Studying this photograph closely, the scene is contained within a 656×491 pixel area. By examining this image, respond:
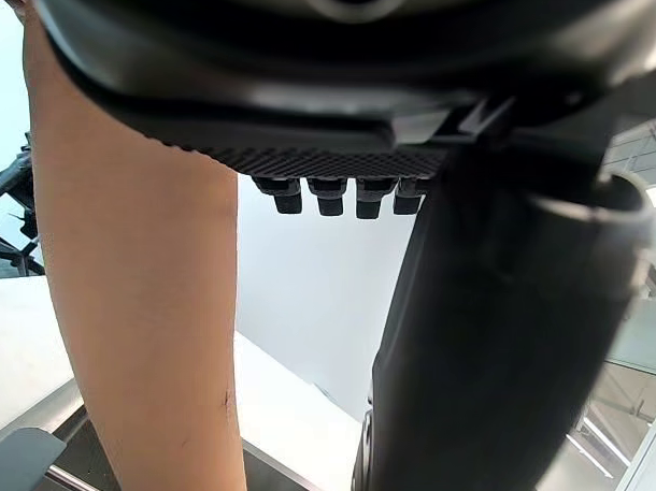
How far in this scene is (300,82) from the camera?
4.5 cm

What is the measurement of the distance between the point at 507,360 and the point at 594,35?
4.5cm

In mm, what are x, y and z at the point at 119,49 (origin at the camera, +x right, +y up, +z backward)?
(-27, 25, -44)

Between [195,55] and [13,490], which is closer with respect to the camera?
[195,55]

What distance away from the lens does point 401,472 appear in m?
0.062

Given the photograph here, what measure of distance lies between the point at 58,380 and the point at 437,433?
365 mm

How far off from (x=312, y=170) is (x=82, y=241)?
101 millimetres

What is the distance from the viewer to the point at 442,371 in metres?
0.054

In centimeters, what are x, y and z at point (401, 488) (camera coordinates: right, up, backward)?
(1.5, -5.1, -6.3)

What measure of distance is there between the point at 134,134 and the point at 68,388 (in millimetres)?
297

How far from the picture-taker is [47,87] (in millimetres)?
109

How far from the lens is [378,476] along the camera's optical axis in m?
0.068

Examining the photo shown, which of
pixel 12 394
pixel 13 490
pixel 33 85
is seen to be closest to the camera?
pixel 33 85

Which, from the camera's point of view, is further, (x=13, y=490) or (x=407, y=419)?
(x=13, y=490)

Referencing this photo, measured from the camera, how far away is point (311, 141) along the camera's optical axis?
5.5cm

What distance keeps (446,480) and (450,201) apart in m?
0.054

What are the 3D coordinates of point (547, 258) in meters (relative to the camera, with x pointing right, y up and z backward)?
(0.031, -0.002, -0.044)

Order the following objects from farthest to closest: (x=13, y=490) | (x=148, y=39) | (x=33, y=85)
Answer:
(x=13, y=490), (x=33, y=85), (x=148, y=39)

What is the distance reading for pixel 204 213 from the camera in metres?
0.132

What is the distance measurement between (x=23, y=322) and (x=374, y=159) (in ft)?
1.404

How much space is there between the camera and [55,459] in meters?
0.217

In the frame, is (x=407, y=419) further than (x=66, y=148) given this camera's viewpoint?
No

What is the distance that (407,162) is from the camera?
6.2 centimetres
